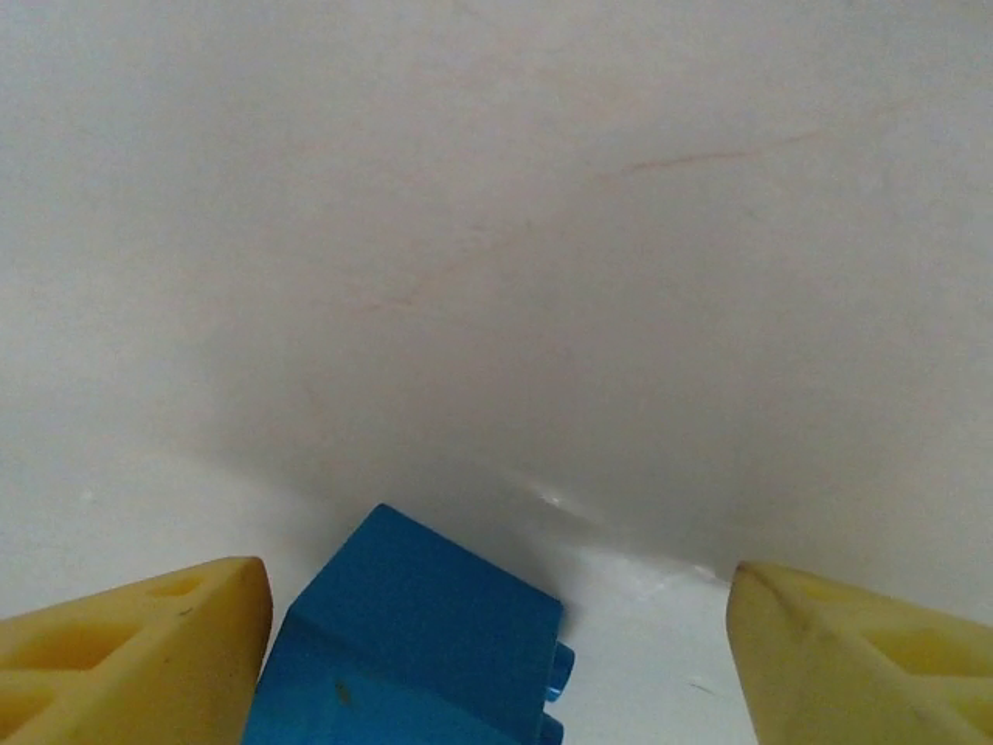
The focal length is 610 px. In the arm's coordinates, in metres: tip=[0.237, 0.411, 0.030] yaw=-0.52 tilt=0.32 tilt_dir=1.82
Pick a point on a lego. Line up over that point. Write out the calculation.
Lego: at (411, 644)
Spot straight below the gripper: (520, 544)
Offset right in the picture ≈ -0.009 m
Offset up in the picture ≈ -0.002 m
Picture right, in the arm's axes = (cos(yaw), sin(yaw)) = (cos(-0.52), sin(-0.52)) = (0.868, -0.497)
Picture up, in the arm's axes = (-sin(yaw), cos(yaw)) = (0.497, 0.868)
Move = offset right · picture right + offset up · picture up = -0.009 · (0.868, -0.497) + (-0.002) · (0.497, 0.868) = (-0.009, 0.003) m
Goal = tip + move = (0.237, 0.411) + (-0.009, 0.003) = (0.228, 0.414) m
Distance to move = √((-0.009)² + 0.003²) = 0.009 m
Already lined up (within 0.02 m)? 0.009 < 0.02, so yes
